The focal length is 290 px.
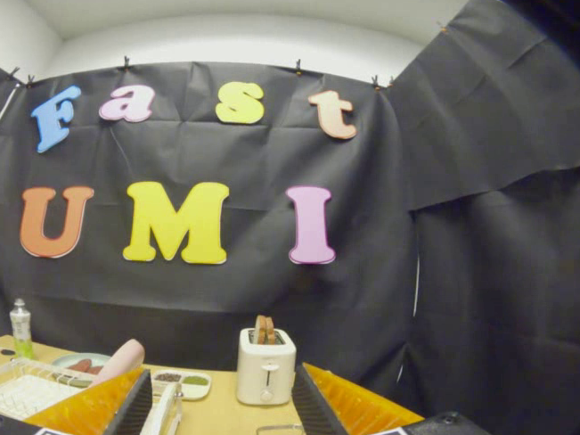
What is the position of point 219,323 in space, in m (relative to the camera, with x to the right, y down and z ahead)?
(-0.215, 0.382, 0.831)

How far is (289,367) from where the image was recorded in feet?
1.815

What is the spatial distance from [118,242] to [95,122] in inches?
22.59

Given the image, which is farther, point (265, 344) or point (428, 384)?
point (428, 384)

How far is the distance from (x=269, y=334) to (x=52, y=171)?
1002 mm

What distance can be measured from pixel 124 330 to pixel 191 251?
1.241ft

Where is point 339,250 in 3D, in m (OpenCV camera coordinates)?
(0.179, 0.130, 1.005)

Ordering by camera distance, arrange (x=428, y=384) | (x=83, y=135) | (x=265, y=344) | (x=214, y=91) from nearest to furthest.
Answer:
1. (x=265, y=344)
2. (x=428, y=384)
3. (x=83, y=135)
4. (x=214, y=91)

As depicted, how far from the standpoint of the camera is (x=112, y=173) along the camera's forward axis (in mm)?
855

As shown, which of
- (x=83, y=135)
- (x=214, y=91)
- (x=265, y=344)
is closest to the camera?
(x=265, y=344)

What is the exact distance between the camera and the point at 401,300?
97.7cm

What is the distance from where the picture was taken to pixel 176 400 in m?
0.419

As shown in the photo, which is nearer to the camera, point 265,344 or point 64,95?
point 265,344

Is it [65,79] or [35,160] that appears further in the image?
[65,79]

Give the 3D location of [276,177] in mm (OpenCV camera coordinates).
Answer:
(-43, -162, 1015)

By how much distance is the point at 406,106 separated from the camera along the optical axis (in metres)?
1.095

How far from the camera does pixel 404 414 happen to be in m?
0.078

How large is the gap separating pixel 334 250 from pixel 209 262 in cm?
43.1

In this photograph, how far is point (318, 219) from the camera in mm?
1006

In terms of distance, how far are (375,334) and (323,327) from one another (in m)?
0.209

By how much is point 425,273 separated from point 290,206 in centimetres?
57.3

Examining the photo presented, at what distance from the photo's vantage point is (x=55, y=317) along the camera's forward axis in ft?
2.200

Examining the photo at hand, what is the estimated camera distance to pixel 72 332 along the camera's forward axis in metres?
0.678
